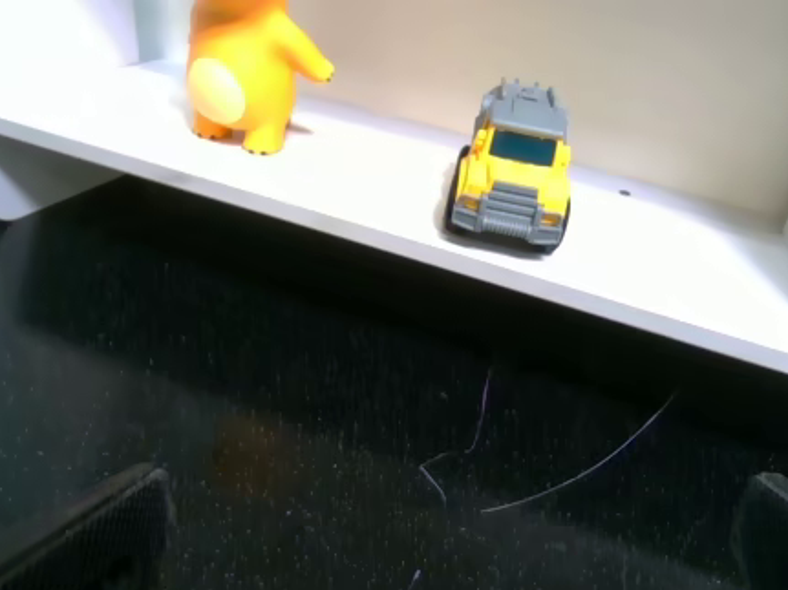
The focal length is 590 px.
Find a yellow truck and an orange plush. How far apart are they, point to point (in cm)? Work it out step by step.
Yellow truck: at (511, 183), depth ≈ 28.7 cm
Orange plush: at (255, 48), depth ≈ 34.1 cm
Offset in the image plane ≈ 16.7 cm
Depth offset = 34.1 - 28.7 = 5.4 cm
Total distance = √(offset in the image plane² + depth offset²) = √(16.7² + 5.4²) = 17.6 cm
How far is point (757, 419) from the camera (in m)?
0.380
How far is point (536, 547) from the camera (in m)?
0.275
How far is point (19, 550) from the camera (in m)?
0.071
